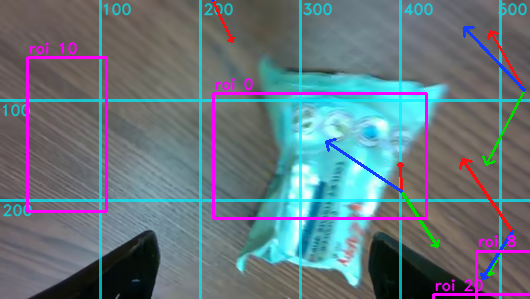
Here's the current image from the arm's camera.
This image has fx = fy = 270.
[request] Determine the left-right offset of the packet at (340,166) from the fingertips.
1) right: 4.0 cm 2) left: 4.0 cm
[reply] 1) right: 4.0 cm
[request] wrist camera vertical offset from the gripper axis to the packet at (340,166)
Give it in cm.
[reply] up: 0.4 cm
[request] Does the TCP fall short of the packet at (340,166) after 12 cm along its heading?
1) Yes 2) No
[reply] 2) No
